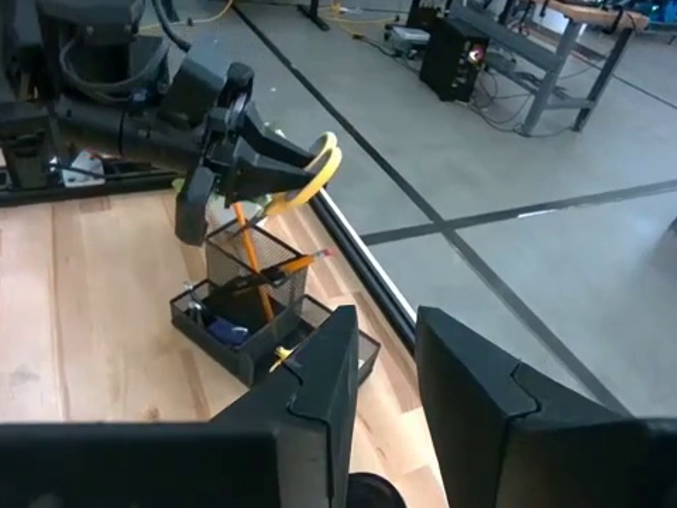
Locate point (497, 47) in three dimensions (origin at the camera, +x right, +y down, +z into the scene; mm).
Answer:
(1163, -1512, 3303)

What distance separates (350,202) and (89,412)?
1873 millimetres

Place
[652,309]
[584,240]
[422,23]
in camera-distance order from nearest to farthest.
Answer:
[652,309]
[584,240]
[422,23]

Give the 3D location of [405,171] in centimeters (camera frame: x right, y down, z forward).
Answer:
(37.2, -45.7, 253.6)

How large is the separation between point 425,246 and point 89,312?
5.539 feet

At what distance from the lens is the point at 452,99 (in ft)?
11.286

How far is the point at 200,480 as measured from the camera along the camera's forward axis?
0.035 m

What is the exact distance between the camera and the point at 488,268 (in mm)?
1992

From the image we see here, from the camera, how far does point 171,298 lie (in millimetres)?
547

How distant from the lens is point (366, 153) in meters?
2.639

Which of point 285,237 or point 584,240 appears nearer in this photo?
point 285,237

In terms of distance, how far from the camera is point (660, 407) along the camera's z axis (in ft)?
5.073

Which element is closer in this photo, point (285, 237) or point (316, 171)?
point (316, 171)

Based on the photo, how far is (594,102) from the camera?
3.269m

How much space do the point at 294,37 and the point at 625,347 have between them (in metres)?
3.557

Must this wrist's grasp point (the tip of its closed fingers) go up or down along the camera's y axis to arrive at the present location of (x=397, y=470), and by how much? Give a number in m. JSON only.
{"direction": "down", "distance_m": 0.186}

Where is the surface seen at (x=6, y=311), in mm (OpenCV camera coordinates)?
(-353, 61, 496)

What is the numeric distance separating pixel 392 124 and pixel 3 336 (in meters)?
2.759

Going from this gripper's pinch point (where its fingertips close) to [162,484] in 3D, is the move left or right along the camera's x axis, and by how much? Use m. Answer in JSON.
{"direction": "left", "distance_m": 0.027}

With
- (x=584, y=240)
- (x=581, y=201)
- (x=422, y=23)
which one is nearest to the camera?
(x=584, y=240)

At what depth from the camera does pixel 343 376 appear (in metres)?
0.072

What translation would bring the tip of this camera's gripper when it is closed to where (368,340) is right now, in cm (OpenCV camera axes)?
(1.9, 7.5, 38.7)

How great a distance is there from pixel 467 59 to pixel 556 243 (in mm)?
1698

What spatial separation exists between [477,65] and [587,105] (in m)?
0.849

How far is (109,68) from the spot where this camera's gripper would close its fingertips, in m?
0.334

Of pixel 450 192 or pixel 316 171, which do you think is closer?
pixel 316 171

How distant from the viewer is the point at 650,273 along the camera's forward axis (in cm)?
213.5
